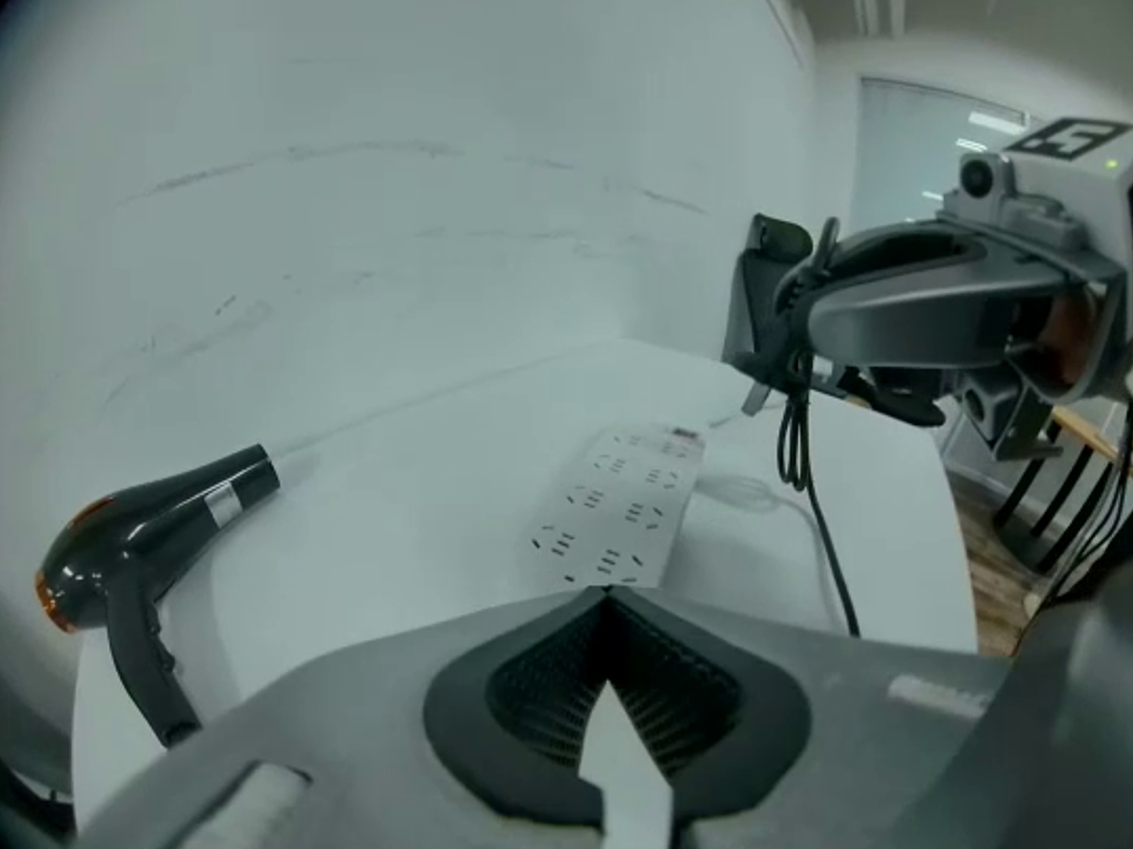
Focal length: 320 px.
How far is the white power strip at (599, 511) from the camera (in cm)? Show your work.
Real size ≈ 9.3 cm
Edges: (545, 493), (675, 536)
Size in pixels = √((675 − 545)² + (536 − 493)²) = 137 px
Distance from the camera = focal length × real size ÷ size in pixels = 320 × 9.3 ÷ 137 = 21.7 cm
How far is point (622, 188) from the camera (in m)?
0.514
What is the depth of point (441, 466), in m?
0.274
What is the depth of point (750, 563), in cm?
20.0
